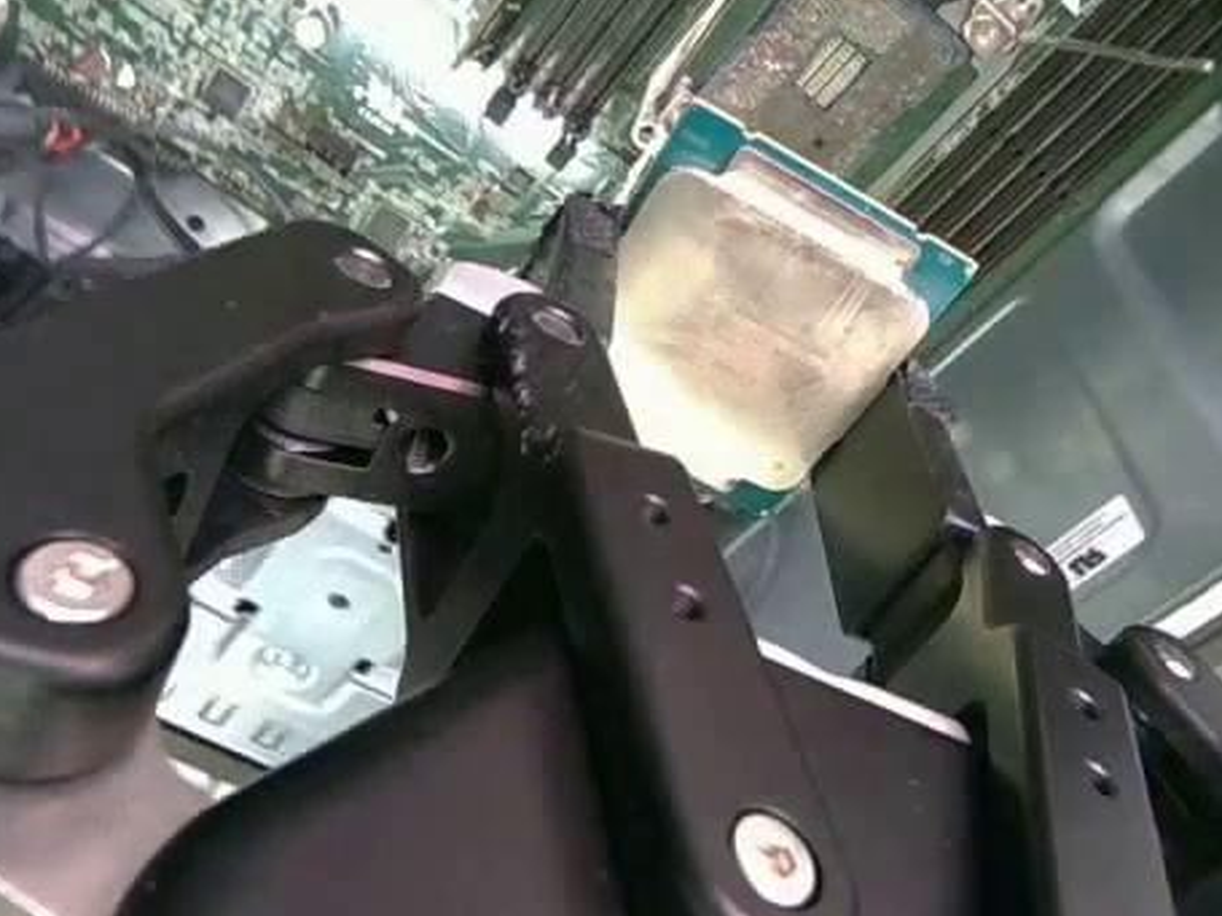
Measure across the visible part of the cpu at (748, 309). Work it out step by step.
True span ≈ 4.3 cm
Endpoints: (621, 219), (871, 397)
Apparent span = √((871 − 621)² + (397 − 219)²) = 307 px
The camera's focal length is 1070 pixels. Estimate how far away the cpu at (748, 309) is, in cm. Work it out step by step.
Distance from the camera = focal length × true span / apparent span = 1070 × 4.3 / 307 = 15.0 cm
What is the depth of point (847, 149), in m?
0.308
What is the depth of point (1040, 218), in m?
0.320
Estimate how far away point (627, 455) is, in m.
0.092
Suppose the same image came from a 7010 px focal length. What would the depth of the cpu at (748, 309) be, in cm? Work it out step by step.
Distance from the camera = focal length × true span / apparent span = 7010 × 4.3 / 307 = 98.2 cm
